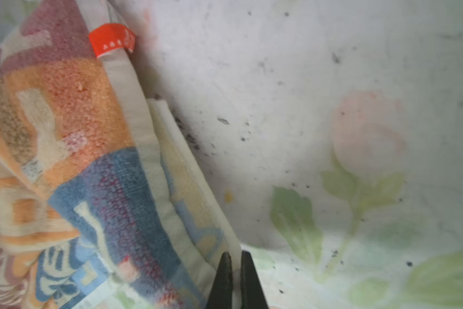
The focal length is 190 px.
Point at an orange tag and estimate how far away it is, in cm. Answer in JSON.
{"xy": [113, 36], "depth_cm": 10.2}
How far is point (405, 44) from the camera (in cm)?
8.6
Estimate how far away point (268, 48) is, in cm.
10.3
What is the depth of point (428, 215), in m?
0.10
